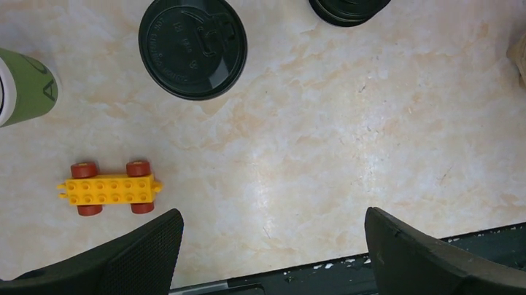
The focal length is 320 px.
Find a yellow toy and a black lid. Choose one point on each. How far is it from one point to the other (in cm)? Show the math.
Yellow toy: pixel (93, 189), depth ≈ 36.7 cm
Black lid: pixel (192, 30), depth ≈ 25.4 cm
Gap across the image ≈ 19.7 cm
Depth gap = 36.7 - 25.4 = 11.3 cm
Straight-line distance = √(gap across the image² + depth gap²) = √(19.7² + 11.3²) = 22.7 cm
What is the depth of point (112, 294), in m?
0.08
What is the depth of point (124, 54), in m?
0.36
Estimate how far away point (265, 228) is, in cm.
43.2
